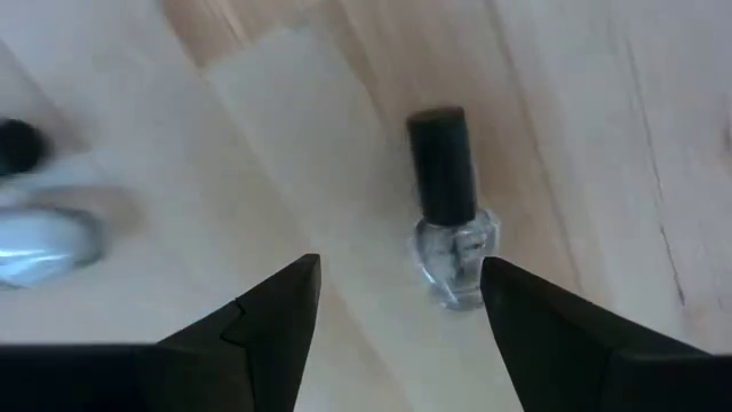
Based on this wrist cam shot, is the pale nail polish bottle at column 455, row 232 left of where the TCP is now?
(a) Yes
(b) No
(b)
how far forward along the gripper's pointing direction is the pale nail polish bottle at column 455, row 232 relative to the finger tips
7mm
